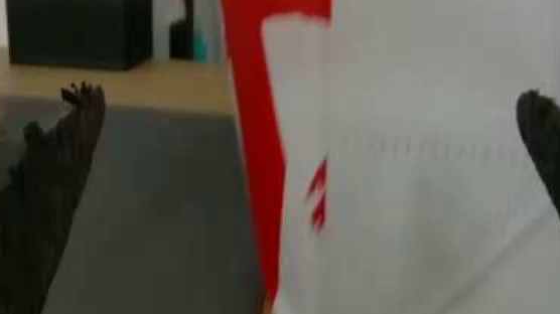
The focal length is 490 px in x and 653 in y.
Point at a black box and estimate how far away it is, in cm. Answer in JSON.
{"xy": [62, 24], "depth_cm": 76.6}
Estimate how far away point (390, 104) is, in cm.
20.7
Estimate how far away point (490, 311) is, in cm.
21.8
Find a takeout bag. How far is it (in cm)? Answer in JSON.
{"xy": [445, 251], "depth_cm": 21.5}
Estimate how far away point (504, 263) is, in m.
0.215
